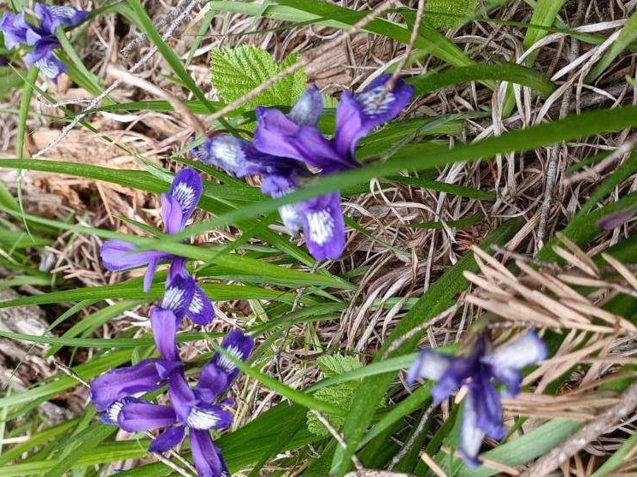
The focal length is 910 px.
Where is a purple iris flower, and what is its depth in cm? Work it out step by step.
Location: (309, 155)
Opposite edges: (261, 189), (407, 85)
Span in pixels = sqrt((407 - 261)^2 + (189 - 85)^2) = 179 px
Real span ≈ 4.8 cm
Depth = focal length * real span / span in pixels = 910 * 4.8 / 179 = 24.4 cm
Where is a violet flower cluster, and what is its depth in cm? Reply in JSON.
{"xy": [171, 371], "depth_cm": 30.1}
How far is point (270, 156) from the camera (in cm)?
24.8
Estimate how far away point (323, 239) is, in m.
0.244
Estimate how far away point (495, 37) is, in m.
0.318
